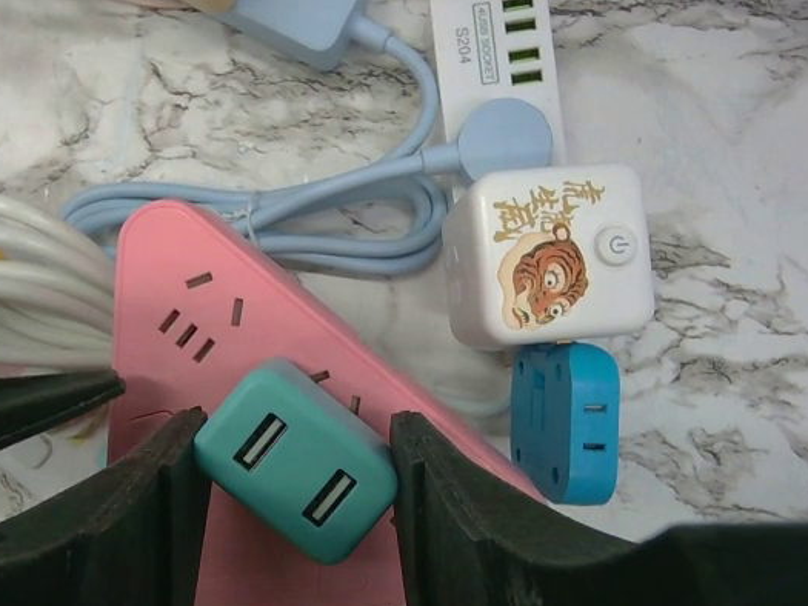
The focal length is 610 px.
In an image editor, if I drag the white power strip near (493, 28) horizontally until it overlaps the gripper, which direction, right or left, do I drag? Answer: left
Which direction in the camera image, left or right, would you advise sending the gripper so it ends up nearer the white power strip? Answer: right
